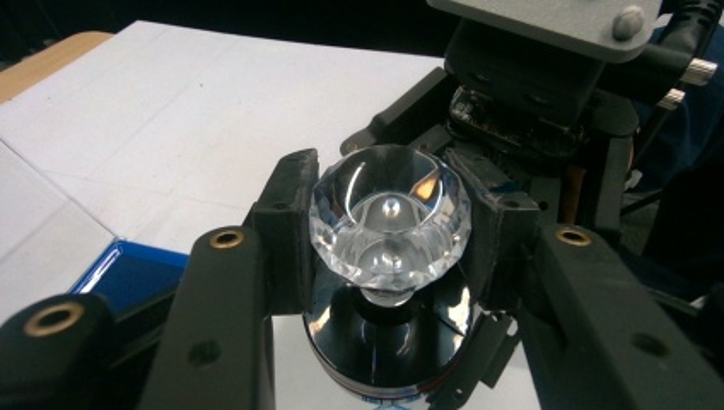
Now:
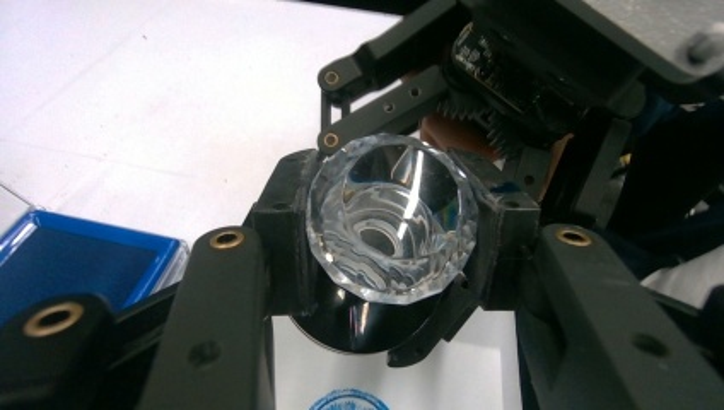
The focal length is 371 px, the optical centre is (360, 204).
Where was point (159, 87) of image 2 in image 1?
[215, 129]
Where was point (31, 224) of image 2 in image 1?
[116, 252]
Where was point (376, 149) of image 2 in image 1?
moved
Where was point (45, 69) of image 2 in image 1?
[120, 116]
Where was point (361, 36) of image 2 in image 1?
[394, 76]
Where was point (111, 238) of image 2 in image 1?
[180, 265]
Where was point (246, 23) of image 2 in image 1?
[290, 68]
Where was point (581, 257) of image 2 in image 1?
on the gripper
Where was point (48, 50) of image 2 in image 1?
[123, 100]
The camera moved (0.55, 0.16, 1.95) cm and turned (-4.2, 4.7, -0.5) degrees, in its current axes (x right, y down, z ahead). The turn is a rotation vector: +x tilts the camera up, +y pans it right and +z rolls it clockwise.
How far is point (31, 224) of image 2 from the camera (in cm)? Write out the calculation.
Match in image 1: (116, 252)
Lens distortion: small
With the camera's turn undone = (116, 252) rotated by (4.2, -4.7, 0.5) degrees = (71, 224)
Shift in x = 71 − 31 = 40 px
Pixels from centre = 71 − 360 = -289 px
Depth = (focal length × move right − pixels from centre × move ahead) ÷ shift = (371 × 0.55 − (-289) × 1.95) ÷ 40 = (204.05 − (-563.55)) ÷ 40 = 767.6 ÷ 40 = 19.2 cm
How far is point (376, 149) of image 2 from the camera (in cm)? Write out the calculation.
Match in image 1: it moved, so can't triangulate
Estimated depth ≈ 9.6 cm
